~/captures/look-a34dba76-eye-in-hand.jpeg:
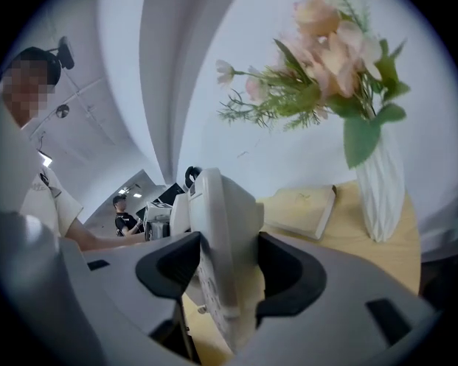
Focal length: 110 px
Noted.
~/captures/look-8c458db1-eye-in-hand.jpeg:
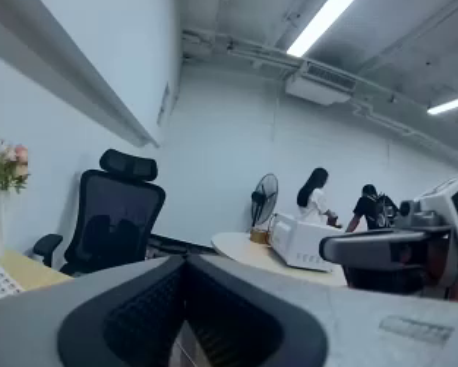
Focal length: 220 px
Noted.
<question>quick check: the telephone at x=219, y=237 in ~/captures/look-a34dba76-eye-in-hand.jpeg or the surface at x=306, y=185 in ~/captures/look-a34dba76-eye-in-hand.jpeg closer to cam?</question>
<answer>The telephone at x=219, y=237 in ~/captures/look-a34dba76-eye-in-hand.jpeg.</answer>
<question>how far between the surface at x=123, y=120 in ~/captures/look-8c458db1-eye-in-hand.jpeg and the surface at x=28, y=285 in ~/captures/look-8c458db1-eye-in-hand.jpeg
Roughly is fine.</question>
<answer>Approximately 1.61 m.</answer>
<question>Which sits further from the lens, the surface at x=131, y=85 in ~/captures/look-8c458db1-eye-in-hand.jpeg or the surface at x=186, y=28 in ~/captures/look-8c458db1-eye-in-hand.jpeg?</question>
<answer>The surface at x=186, y=28 in ~/captures/look-8c458db1-eye-in-hand.jpeg.</answer>
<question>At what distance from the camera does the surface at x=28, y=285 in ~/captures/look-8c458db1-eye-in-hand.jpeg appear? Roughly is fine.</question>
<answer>Approximately 0.40 m.</answer>
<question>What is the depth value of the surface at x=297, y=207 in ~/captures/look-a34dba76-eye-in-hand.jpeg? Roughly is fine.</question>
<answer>Approximately 0.29 m.</answer>
